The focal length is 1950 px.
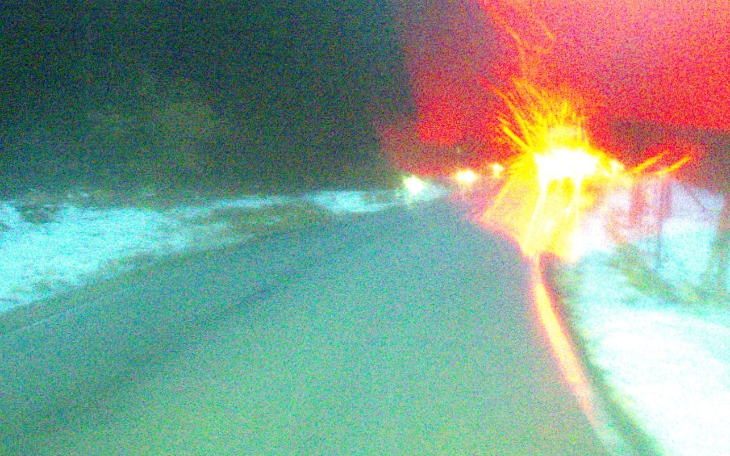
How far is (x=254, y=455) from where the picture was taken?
10.4m

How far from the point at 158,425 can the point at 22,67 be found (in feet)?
193

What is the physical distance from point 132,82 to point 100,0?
5.89 meters

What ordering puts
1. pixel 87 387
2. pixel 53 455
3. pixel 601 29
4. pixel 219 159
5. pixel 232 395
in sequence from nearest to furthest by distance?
pixel 53 455 → pixel 232 395 → pixel 87 387 → pixel 601 29 → pixel 219 159

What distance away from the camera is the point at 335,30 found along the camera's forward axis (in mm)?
70434

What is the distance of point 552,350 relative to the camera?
51.9 feet

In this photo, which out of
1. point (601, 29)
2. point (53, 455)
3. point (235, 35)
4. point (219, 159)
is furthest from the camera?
point (235, 35)

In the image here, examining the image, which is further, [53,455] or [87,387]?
[87,387]

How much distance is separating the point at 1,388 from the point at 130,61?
5162 centimetres

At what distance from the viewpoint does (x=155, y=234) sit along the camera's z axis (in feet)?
124

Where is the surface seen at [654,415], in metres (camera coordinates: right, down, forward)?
(1.79, 1.15, 12.04)

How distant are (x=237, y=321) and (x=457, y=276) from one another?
20.6ft

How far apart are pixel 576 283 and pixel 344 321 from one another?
698cm

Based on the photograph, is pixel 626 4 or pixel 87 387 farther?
pixel 626 4

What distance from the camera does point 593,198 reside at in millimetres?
73460

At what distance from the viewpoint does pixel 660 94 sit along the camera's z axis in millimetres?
25855

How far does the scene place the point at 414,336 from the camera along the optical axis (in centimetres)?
1727

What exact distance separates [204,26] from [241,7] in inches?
72.6

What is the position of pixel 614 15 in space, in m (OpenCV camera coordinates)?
(3.12, -2.64, 24.30)

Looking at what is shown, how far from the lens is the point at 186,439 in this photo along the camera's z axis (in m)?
10.8

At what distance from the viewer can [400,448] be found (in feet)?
34.4

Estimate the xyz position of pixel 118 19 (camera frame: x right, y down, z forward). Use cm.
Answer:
(-902, -759, 7105)

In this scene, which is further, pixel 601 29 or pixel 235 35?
pixel 235 35
